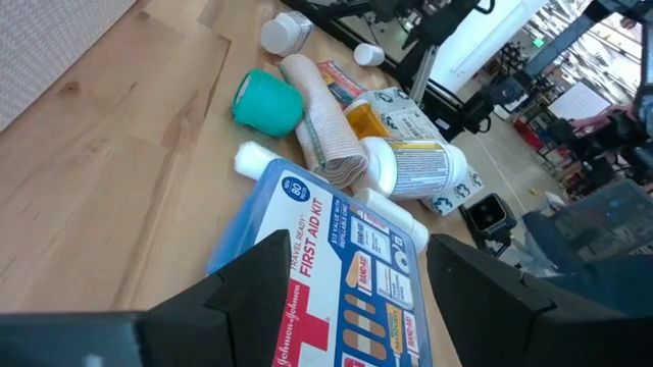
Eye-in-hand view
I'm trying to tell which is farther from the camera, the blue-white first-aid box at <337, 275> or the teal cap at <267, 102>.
The teal cap.
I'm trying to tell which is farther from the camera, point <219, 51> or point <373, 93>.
Point <373, 93>.
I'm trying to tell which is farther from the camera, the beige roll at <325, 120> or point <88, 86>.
The beige roll at <325, 120>.
